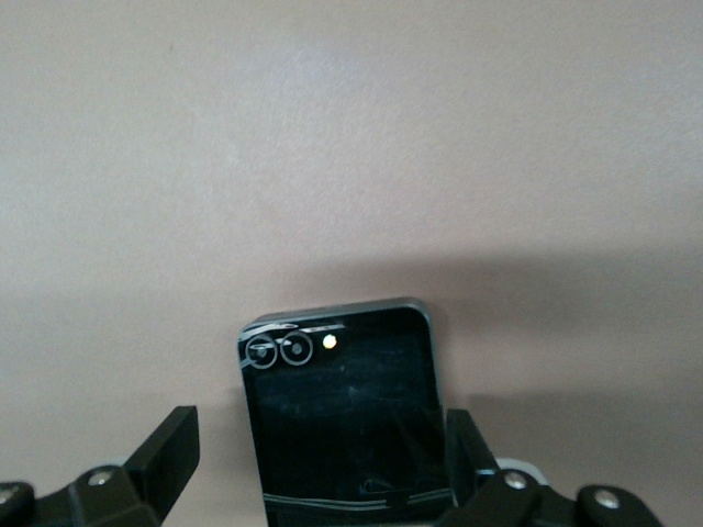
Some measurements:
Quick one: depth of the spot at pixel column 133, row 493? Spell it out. Ten centimetres
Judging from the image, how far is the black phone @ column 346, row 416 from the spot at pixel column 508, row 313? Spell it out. Seven centimetres
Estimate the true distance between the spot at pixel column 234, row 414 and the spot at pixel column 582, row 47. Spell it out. Nineteen centimetres
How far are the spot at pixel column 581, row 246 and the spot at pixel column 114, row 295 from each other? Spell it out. Eighteen centimetres
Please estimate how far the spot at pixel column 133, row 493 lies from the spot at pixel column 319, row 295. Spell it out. Nine centimetres
